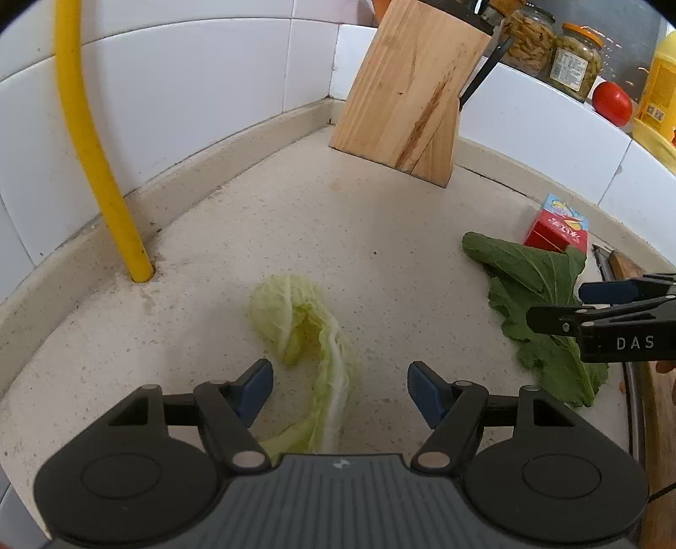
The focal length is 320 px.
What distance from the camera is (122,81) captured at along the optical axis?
0.14 metres

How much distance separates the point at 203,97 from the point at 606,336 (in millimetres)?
345

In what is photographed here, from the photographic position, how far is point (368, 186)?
0.32 meters

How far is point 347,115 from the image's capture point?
33.3 centimetres

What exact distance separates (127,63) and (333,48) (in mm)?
330

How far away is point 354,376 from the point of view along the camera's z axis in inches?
6.77

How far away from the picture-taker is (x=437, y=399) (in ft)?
0.33

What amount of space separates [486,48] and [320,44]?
0.22 m

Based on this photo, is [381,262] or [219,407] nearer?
[219,407]

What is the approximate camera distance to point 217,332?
7.13 inches

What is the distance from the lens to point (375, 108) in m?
0.31

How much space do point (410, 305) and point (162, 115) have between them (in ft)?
0.80

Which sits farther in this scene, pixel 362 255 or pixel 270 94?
pixel 270 94

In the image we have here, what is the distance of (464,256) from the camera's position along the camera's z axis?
264 mm

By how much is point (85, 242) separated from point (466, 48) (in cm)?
37.3

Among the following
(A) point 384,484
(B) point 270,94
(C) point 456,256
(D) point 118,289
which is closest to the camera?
(A) point 384,484

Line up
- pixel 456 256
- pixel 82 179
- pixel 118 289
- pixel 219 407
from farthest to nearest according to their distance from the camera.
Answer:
1. pixel 456 256
2. pixel 118 289
3. pixel 82 179
4. pixel 219 407

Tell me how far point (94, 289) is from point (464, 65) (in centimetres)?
38.7

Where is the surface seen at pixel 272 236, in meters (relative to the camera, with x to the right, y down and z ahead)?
(-0.054, -0.045, 0.245)

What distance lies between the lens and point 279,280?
17.9 centimetres

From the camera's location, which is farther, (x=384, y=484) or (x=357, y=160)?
(x=357, y=160)

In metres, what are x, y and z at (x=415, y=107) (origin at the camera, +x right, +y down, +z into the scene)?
(0.081, -0.202, 0.294)

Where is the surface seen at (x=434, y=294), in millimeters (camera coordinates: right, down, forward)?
(70, 1, 228)
